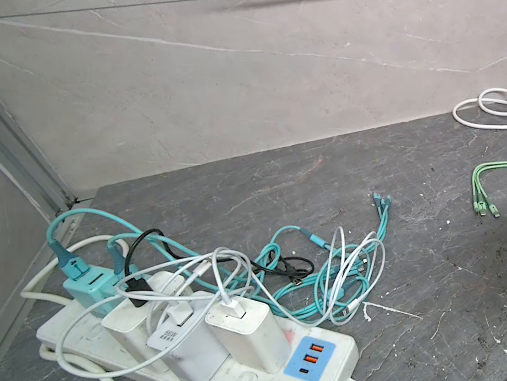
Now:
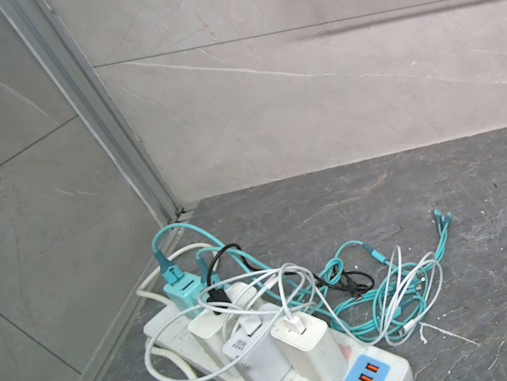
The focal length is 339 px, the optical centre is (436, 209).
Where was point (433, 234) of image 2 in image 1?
[373, 217]
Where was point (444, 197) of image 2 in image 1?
[383, 181]
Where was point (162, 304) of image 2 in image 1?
[59, 305]
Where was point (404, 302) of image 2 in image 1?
[346, 284]
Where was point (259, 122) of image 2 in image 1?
[173, 99]
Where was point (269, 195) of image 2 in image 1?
[188, 180]
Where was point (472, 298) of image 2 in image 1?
[413, 275]
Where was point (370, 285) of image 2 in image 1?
[310, 269]
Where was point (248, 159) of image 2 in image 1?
[160, 141]
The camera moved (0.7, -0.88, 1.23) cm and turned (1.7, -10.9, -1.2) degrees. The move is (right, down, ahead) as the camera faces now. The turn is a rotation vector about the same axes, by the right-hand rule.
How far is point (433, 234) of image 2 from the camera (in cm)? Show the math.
In image 1: (373, 217)
Lens distortion: small
Corrected for the turn = (373, 217) rotated by (-1.7, 10.9, 1.2) degrees = (438, 226)
Disparity in y = 226 - 234 = -8 px, too small to triangulate
Estimated depth ≈ 47.0 cm
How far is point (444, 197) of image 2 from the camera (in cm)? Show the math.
In image 1: (383, 181)
Lens distortion: small
Corrected for the turn = (383, 181) rotated by (-1.7, 10.9, 1.2) degrees = (448, 191)
Disparity in y = 191 - 197 = -6 px, too small to triangulate
Estimated depth ≈ 53.1 cm
